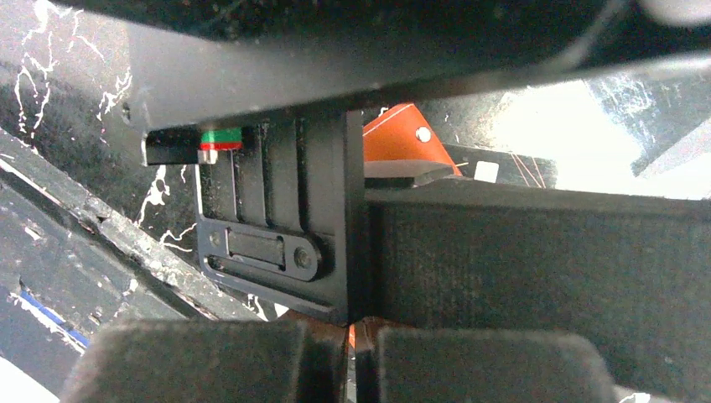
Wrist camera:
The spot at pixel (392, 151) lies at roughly 15 centimeters from the camera.
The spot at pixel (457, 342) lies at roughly 3 centimeters from the camera.
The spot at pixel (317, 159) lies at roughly 6 centimeters from the camera.
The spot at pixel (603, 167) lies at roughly 14 centimeters from the camera.
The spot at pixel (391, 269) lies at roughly 6 centimeters from the camera.
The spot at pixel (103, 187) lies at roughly 20 centimeters from the camera.
